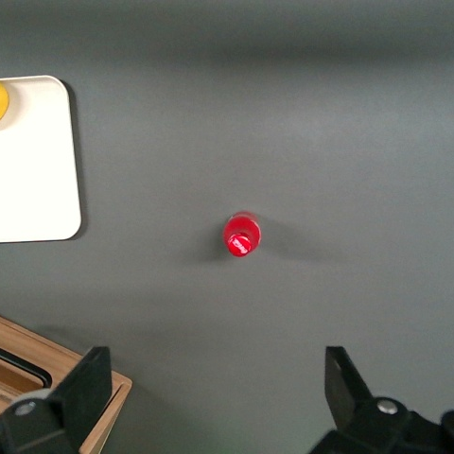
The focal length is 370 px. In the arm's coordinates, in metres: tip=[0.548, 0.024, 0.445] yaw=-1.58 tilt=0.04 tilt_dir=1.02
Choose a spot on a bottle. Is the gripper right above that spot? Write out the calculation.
Bottle: at (242, 229)
Spot straight below the gripper: (238, 243)
Gap right in the image ≈ 0.004 m
Gap up in the image ≈ 0.014 m
Image right, in the arm's axes = (cos(yaw), sin(yaw)) = (cos(-1.58), sin(-1.58)) = (-0.009, -1.000)
Image up, in the arm's axes = (-sin(yaw), cos(yaw)) = (1.000, -0.009)
Move = gap right * image right + gap up * image up = 0.004 * (-0.009, -1.000) + 0.014 * (1.000, -0.009) = (0.014, -0.004) m
Goal = tip + move = (0.548, 0.024) + (0.014, -0.004) = (0.562, 0.020) m
Length of the move = sqrt(0.014^2 + (-0.004)^2) = 0.015 m
Lined up (within 0.02 m)? 0.015 < 0.02, so yes
